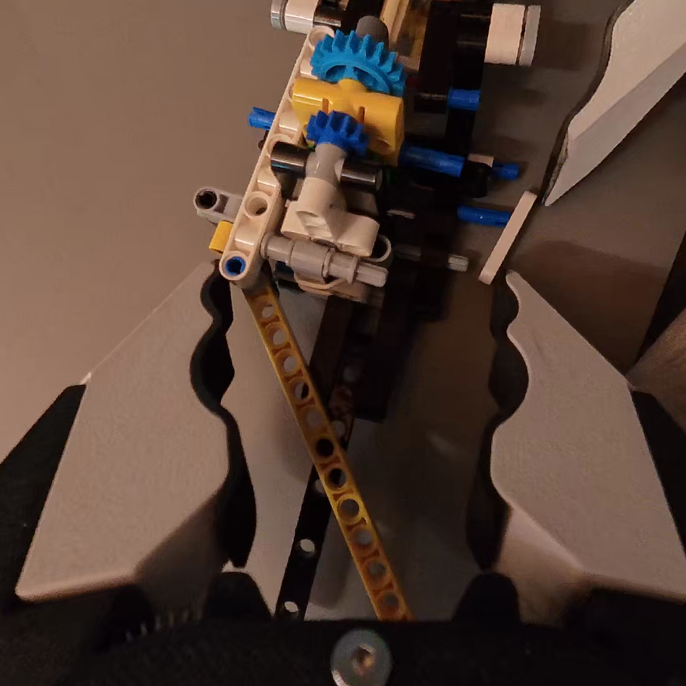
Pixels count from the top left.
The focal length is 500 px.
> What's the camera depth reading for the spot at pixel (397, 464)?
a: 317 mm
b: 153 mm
b
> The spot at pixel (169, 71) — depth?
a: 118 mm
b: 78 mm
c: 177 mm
c
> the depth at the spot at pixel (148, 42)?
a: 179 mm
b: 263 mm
a
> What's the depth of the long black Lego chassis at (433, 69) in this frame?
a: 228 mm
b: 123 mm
b
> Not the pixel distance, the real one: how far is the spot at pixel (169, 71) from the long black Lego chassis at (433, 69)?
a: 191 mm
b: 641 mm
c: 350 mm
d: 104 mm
d
